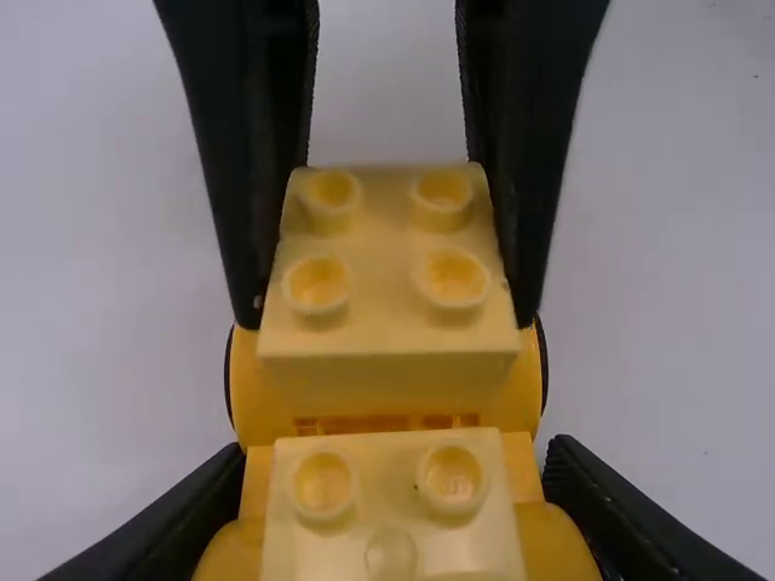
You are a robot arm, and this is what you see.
In 3D, how far are the fingertips from the block at 400,505? Report lengths in cm.
3.6 cm
